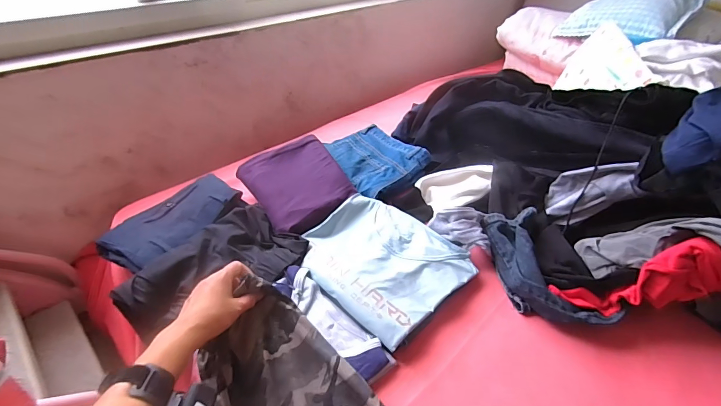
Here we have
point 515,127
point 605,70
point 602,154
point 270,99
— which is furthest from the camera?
point 270,99

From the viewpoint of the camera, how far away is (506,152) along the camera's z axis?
2.944 ft

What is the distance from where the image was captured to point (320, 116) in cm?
130.6

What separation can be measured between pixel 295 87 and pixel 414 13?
0.562 metres

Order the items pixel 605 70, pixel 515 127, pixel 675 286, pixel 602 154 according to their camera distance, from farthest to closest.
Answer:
pixel 605 70, pixel 515 127, pixel 602 154, pixel 675 286

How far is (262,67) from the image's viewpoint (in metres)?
1.064

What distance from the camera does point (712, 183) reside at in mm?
621

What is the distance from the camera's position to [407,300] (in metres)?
0.628

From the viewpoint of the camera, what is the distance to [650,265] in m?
0.602

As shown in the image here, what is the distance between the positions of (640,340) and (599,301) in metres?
0.087

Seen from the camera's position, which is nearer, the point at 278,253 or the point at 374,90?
the point at 278,253

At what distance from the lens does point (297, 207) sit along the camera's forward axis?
0.739m

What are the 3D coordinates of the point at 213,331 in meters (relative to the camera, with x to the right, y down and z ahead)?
(-0.181, 0.159, 0.463)

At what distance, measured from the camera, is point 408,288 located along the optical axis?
2.113ft

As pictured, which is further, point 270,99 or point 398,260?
point 270,99

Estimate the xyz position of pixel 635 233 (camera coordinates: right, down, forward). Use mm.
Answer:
(480, 54, 656)

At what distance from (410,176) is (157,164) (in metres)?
0.660

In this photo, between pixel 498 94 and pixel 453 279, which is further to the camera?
pixel 498 94

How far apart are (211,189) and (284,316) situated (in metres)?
0.361

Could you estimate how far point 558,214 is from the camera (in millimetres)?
783

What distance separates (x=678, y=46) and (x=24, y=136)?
4.991 feet

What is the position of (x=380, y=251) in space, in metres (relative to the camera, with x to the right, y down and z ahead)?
(0.036, 0.089, 0.688)

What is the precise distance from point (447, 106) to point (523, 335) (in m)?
0.562
